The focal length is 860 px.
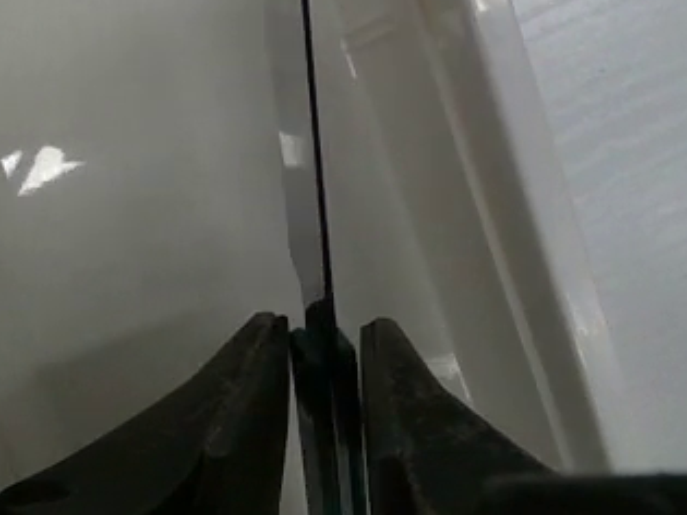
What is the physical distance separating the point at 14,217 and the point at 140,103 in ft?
0.104

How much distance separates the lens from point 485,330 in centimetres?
14.8

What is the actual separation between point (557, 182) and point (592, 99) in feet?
0.239

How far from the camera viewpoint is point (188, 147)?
16.6 centimetres

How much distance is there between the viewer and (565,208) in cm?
12.5

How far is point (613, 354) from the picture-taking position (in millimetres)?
133

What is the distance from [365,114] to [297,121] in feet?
0.045

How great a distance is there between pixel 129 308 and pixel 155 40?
5.2cm

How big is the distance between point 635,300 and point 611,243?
0.049 feet

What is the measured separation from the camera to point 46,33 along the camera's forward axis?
0.516 feet

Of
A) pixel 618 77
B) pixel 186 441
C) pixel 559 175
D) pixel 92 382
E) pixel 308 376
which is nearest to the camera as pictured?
pixel 186 441

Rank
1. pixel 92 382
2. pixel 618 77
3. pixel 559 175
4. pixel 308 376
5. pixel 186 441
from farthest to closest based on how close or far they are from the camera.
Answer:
pixel 618 77
pixel 92 382
pixel 308 376
pixel 559 175
pixel 186 441

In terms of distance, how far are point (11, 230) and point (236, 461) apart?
93 millimetres

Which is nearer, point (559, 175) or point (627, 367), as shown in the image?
point (559, 175)

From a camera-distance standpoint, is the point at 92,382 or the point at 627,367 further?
the point at 627,367

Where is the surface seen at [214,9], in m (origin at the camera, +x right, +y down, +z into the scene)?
(-0.025, -0.048, 0.163)

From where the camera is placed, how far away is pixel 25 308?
0.163 m

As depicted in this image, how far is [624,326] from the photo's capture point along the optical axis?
0.198 m

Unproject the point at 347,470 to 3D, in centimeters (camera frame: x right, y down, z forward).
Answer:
(0.1, 3.6, 14.5)

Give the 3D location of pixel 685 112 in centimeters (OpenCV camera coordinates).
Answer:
(7.9, -3.3, 19.4)

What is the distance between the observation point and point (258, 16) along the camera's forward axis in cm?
16.4

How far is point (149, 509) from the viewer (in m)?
0.062

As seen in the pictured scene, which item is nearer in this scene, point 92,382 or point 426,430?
point 426,430
